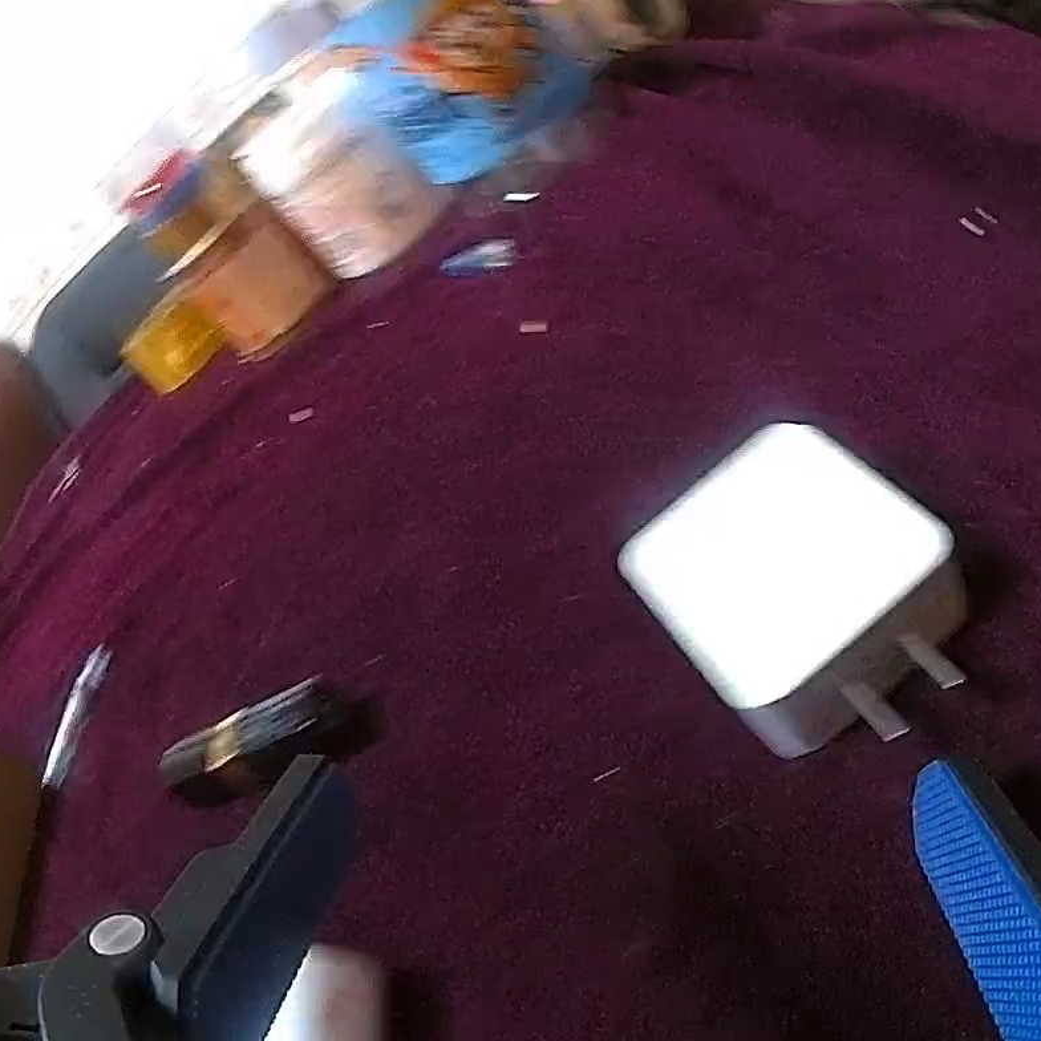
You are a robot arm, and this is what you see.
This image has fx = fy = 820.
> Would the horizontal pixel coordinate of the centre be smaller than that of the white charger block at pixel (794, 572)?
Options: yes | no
yes
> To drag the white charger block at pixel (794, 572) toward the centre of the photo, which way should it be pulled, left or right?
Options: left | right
left
